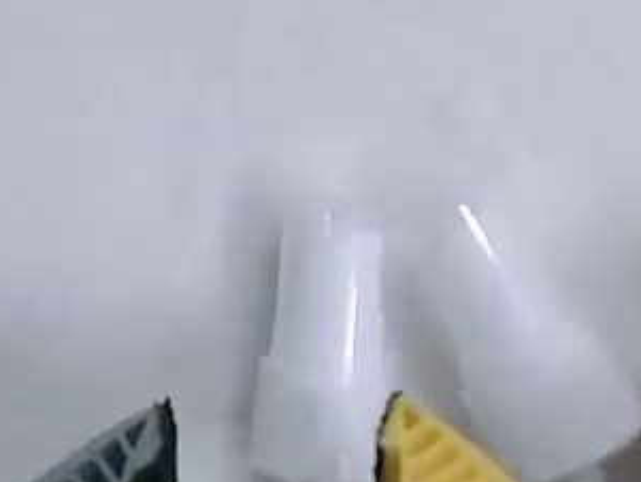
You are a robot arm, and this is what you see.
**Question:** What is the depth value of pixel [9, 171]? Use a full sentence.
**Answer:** From where the picture was taken, pixel [9, 171] is about 19.2cm away.

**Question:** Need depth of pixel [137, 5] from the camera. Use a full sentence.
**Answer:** Pixel [137, 5] is at a depth of 19.2cm.

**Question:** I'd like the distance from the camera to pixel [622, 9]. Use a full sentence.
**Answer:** The z-distance from the camera to pixel [622, 9] is 18.3cm.

